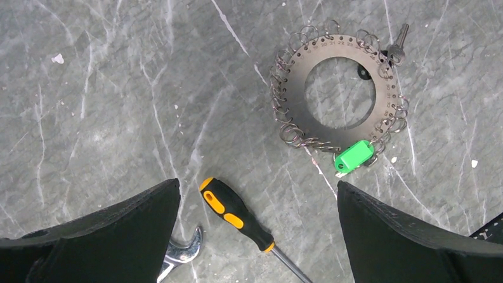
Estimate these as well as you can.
Gripper fingertips — closer to the black-and-yellow handle at <226, 204> or the key at <396, 54>?
Answer: the black-and-yellow handle
Is 300 mm more than the distance from the fingertips to the green tag at <357, 155>? (Y/N)
Answer: Y
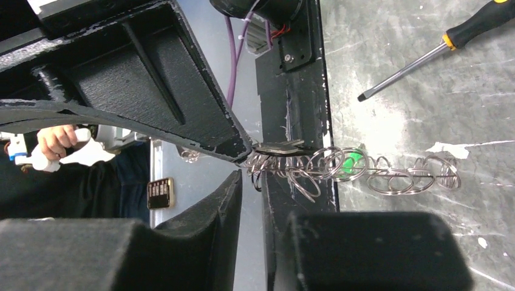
Is 100 mm more than the distance from the fingertips to the screwdriver at <496, 13>? (Y/N)
Answer: N
